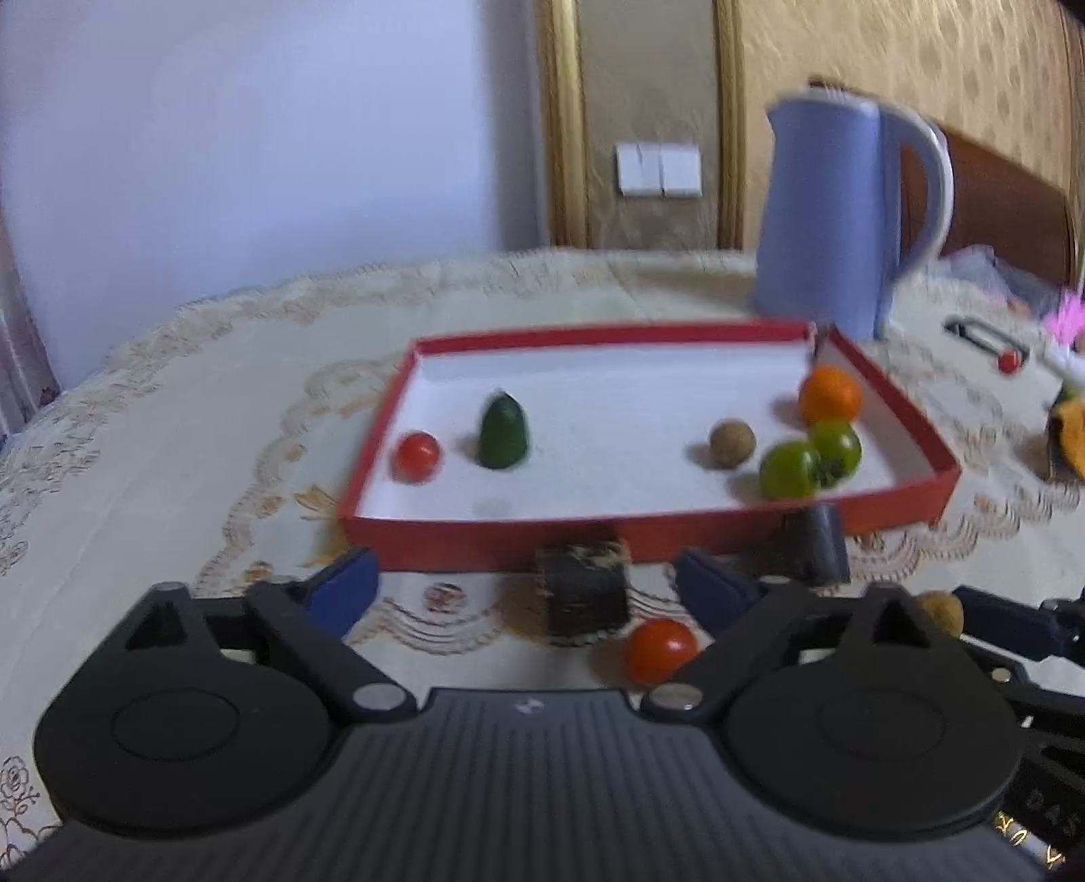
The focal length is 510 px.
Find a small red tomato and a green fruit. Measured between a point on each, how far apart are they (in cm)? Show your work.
Small red tomato: at (416, 461), depth: about 26.3 cm
Green fruit: at (502, 433), depth: about 26.9 cm
Offset in the image plane: about 4.8 cm
Depth offset = 26.9 - 26.3 = 0.6 cm
Straight-line distance = sqrt(offset in the image plane^2 + depth offset^2) = sqrt(4.8^2 + 0.6^2) = 4.8 cm
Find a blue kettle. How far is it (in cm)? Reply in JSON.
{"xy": [831, 261], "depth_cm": 38.2}
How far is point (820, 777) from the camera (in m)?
0.040
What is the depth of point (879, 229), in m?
0.354
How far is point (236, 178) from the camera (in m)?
0.763
